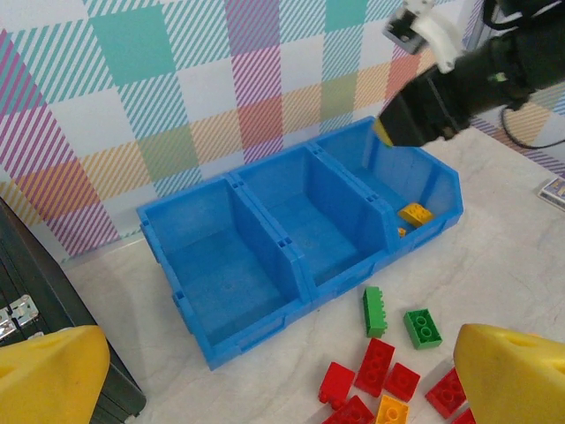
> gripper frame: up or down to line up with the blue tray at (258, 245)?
To aim directly at the blue tray at (258, 245), the end effector must shift, in its own frame, down.
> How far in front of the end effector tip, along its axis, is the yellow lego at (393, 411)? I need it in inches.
Around 7.5 in forward.
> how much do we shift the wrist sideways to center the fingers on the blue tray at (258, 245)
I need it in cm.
I'd say 3.0 cm left.
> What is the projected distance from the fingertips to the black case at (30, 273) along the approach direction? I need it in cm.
The black case at (30, 273) is 18.7 cm ahead.
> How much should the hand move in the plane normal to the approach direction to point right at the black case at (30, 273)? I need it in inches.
The in-plane displacement from the gripper axis to the black case at (30, 273) amounts to 8.8 in left and 4.4 in down.
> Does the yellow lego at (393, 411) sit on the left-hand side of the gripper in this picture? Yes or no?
No.
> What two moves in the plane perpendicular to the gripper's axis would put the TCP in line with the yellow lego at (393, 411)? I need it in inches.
Move the gripper 5.3 in right and 12.2 in down.
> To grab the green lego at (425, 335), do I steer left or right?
right
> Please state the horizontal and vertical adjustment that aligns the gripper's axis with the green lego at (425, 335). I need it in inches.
To center the green lego at (425, 335) on the tool axis, the gripper moves 7.9 in right and 11.2 in down.
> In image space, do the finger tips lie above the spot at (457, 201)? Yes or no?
No.
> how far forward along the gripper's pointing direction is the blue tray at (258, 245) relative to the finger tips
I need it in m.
The blue tray at (258, 245): 0.393 m.
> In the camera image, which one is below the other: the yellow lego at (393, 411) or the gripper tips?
The yellow lego at (393, 411) appears below the gripper tips in the camera image.
